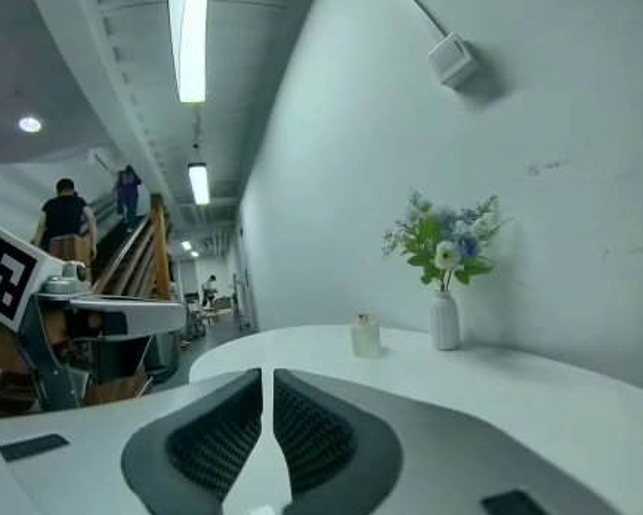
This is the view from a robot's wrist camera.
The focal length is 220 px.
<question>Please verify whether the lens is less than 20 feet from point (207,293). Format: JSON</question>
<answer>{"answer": true}</answer>
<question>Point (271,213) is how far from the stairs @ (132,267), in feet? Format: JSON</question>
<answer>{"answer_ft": 4.9}</answer>
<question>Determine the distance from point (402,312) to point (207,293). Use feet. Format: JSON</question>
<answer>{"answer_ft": 12.1}</answer>
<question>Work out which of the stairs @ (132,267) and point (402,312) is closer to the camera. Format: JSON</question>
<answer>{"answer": "point (402,312)"}</answer>
